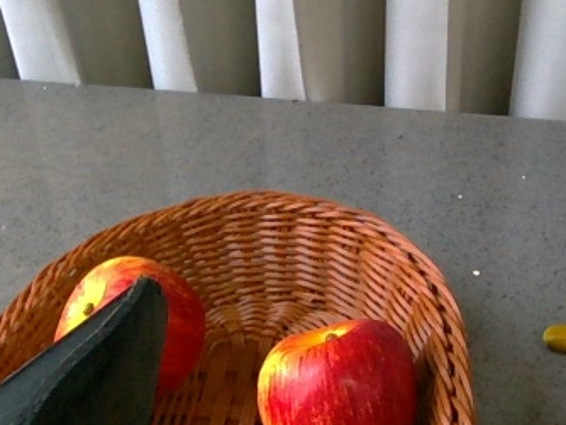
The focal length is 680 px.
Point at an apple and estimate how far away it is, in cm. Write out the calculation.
Position in the image: (336, 386)
Edge pixels: (261, 421), (415, 382)
Apparent span = √((415 − 261)² + (421 − 382)²) = 159 px
Physical span ≈ 7.1 cm
Distance = focal length × physical span ÷ apparent span = 680 × 7.1 ÷ 159 = 30.4 cm
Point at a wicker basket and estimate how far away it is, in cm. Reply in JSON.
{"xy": [280, 264], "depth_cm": 43.4}
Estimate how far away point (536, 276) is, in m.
0.48
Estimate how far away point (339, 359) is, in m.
0.29
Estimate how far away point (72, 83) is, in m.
0.74
